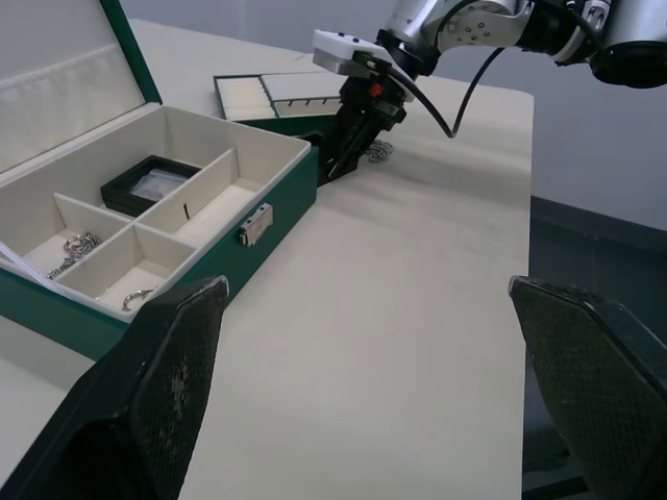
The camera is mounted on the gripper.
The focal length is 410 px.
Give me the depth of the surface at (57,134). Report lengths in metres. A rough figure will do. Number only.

0.33

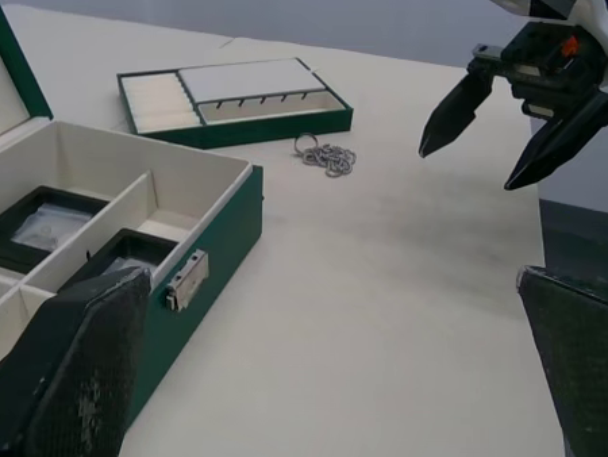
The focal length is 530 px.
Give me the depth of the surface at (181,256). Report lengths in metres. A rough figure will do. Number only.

0.27

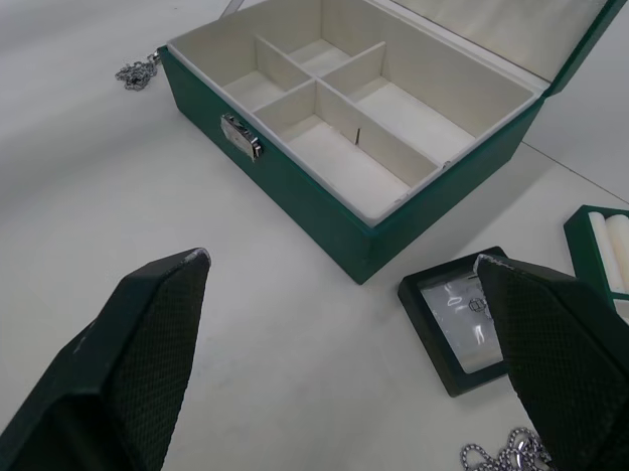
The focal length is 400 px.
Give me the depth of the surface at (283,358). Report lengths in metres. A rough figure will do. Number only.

0.22

